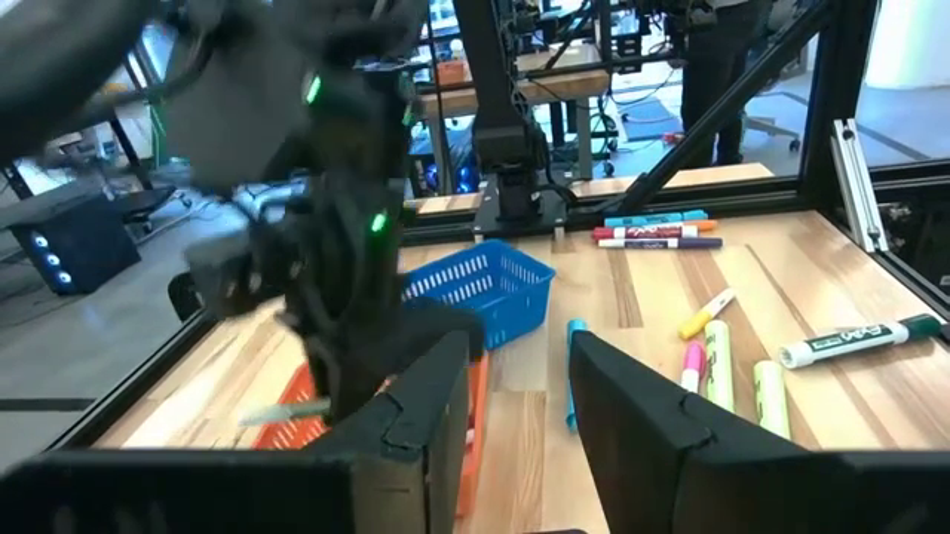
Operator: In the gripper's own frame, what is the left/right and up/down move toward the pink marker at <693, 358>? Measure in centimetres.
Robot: Right 16.0cm / down 13.9cm.
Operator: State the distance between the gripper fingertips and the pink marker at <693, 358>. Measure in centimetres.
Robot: 31.9cm.
